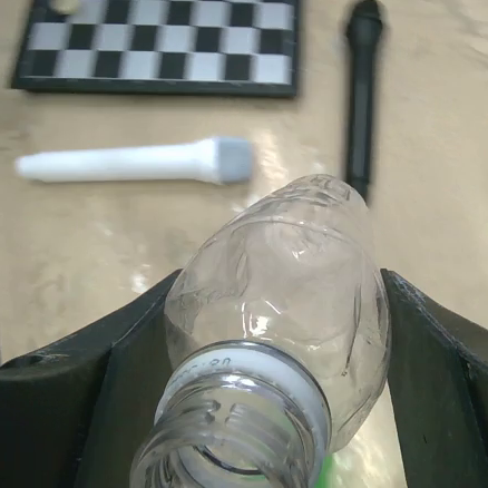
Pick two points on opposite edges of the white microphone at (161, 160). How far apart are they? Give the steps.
Real span ≈ 23.5 cm
Edge pixels: (17, 160), (252, 160)
Span in the image = 252 - 17 = 235 px
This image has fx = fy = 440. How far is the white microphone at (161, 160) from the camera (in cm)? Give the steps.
Depth = focal length · real span / span in the image = 440 · 23.5 / 235 = 44.0 cm
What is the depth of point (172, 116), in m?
0.476
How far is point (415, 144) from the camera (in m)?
0.469
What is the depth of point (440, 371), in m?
0.086
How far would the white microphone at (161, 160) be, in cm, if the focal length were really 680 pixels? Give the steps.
Depth = focal length · real span / span in the image = 680 · 23.5 / 235 = 68.0 cm
